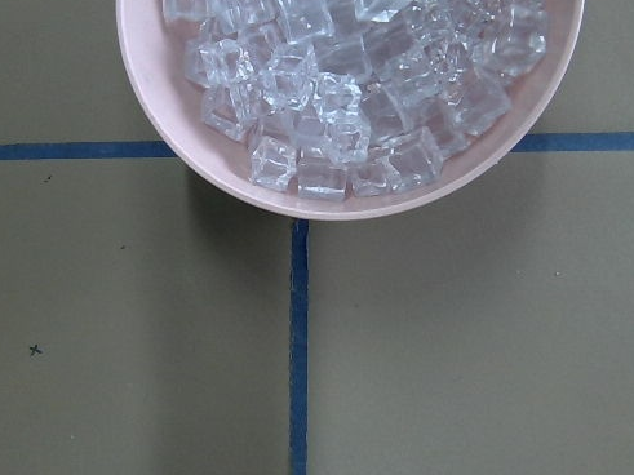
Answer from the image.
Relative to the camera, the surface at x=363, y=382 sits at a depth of 14 in.
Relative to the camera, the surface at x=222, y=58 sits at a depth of 12 in.
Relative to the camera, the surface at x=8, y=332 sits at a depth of 15 in.
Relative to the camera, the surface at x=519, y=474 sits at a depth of 14 in.
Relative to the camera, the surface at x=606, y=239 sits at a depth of 14 in.
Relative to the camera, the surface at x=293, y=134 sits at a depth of 12 in.
